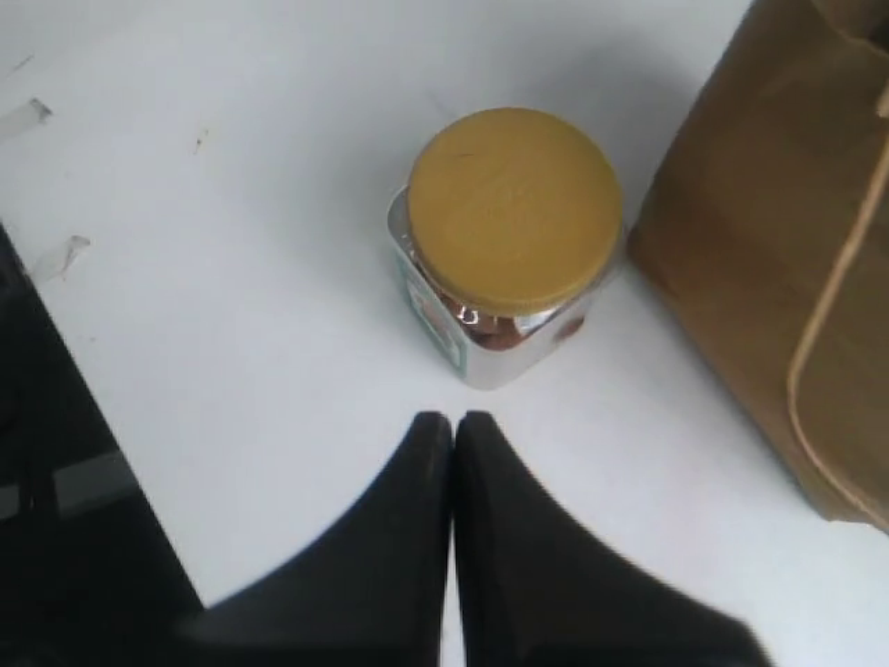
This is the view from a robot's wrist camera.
Which side edge of the image, right or left, would the bag at [760, 236] reach first if pushed sideways along the shortest route out?
(1) right
(2) left
Answer: 1
If only the left half of the picture were kept, would the part of the bag at [760, 236] be cropped out?
(1) yes
(2) no
Answer: 1
